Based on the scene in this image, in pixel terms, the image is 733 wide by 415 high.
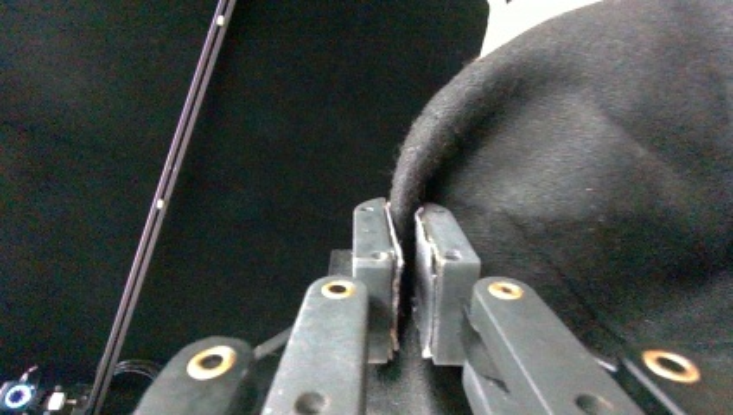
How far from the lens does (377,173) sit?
1.281 meters

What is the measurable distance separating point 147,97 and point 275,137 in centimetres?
34.7

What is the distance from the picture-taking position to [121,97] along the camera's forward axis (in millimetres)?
962

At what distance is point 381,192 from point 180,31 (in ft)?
2.459

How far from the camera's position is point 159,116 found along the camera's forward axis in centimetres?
100.0

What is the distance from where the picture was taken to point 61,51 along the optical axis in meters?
0.895

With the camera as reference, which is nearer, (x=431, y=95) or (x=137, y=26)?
(x=137, y=26)

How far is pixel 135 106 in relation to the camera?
3.202 feet

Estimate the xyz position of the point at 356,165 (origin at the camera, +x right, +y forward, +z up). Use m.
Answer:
(-0.029, 1.249, 0.139)

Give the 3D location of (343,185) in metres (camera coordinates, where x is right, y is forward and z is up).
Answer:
(-0.075, 1.252, 0.070)

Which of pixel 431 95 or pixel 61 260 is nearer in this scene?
pixel 61 260

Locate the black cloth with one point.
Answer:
(588, 173)

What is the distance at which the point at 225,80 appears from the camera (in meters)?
1.044

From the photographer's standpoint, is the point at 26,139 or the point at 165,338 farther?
the point at 165,338

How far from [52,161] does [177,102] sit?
339 millimetres

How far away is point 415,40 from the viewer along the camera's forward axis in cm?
119.6

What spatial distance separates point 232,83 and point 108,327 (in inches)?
31.86

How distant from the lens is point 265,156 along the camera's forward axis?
1141mm
